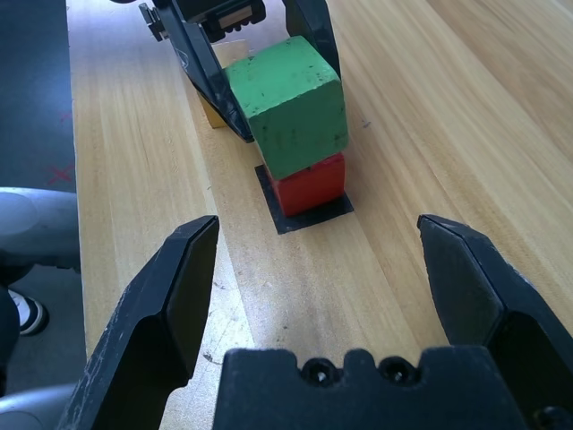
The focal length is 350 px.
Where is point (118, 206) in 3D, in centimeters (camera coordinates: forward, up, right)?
(23.3, 0.5, -10.9)

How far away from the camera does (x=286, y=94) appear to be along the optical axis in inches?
5.29

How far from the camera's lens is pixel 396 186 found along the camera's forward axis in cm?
21.6

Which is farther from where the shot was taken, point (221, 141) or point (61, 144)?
point (61, 144)

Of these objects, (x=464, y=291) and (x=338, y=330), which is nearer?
(x=464, y=291)

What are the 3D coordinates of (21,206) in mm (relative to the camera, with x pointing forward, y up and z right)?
(392, 8, -294)

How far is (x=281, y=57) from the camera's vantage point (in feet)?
0.486

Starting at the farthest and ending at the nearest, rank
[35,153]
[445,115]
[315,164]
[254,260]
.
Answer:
[35,153]
[445,115]
[254,260]
[315,164]

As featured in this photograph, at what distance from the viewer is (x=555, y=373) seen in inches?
2.58

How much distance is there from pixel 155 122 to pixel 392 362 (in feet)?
0.825

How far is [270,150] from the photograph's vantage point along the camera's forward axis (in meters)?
0.147

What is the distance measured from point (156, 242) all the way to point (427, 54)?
0.237m

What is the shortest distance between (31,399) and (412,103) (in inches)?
15.87

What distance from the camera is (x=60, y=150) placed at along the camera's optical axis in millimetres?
1358

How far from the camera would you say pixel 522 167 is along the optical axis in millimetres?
212

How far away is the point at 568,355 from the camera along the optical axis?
65 millimetres

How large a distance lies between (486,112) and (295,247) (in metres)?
0.158

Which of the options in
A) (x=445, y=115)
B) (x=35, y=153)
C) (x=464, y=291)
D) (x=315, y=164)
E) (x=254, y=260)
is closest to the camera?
(x=464, y=291)

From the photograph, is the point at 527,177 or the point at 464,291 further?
the point at 527,177

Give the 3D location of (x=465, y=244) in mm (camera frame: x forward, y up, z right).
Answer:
(91, -8, 48)

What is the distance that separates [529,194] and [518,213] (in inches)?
0.59

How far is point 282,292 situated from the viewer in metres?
0.195

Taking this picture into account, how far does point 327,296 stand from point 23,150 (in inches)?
63.32
